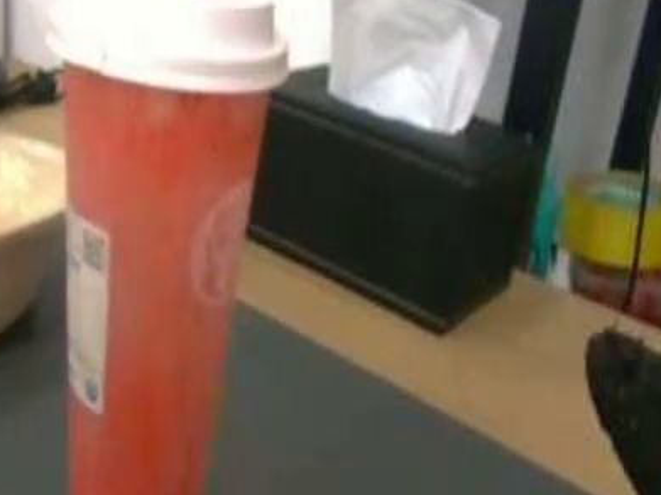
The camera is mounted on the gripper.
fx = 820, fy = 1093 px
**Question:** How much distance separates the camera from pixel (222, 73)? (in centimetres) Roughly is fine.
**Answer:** 27 cm

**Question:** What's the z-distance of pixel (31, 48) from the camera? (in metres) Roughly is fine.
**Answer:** 1.04 m

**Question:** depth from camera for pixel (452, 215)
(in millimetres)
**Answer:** 580 mm

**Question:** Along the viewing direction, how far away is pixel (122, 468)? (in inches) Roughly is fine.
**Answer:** 12 in

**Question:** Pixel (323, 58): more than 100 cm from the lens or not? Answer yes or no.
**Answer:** no

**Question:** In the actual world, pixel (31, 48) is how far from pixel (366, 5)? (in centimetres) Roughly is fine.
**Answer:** 57 cm

